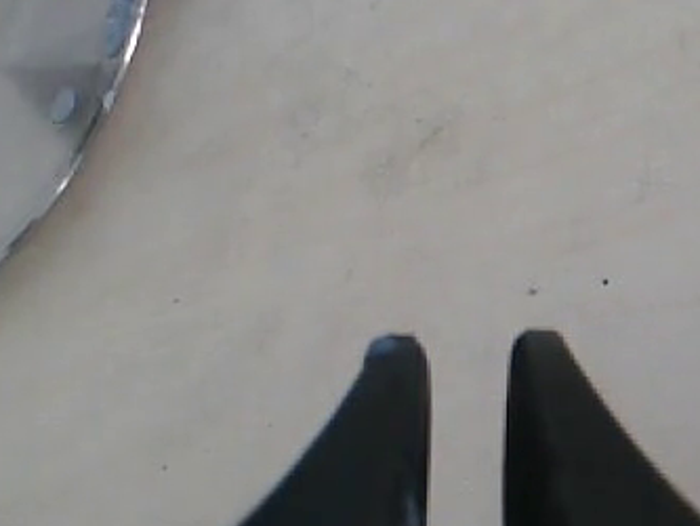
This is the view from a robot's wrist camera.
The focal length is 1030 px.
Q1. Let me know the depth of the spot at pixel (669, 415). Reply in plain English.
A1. In camera coordinates, the spot at pixel (669, 415) has a depth of 213 mm.

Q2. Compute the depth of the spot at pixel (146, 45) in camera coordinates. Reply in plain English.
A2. The range from the camera to the spot at pixel (146, 45) is 368 mm.

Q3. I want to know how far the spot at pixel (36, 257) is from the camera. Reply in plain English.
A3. The spot at pixel (36, 257) has a depth from the camera of 373 mm.

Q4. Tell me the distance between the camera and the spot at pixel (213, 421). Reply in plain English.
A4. The distance between the camera and the spot at pixel (213, 421) comes out to 299 mm.

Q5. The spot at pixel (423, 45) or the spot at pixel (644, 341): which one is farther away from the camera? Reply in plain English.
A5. Between the spot at pixel (423, 45) and the spot at pixel (644, 341), the more distant from the lens is the spot at pixel (423, 45).

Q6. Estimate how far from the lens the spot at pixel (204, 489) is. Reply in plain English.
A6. The range from the camera to the spot at pixel (204, 489) is 294 mm.

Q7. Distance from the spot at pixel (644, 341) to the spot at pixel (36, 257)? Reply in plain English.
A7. The spot at pixel (36, 257) and the spot at pixel (644, 341) are 229 mm apart.

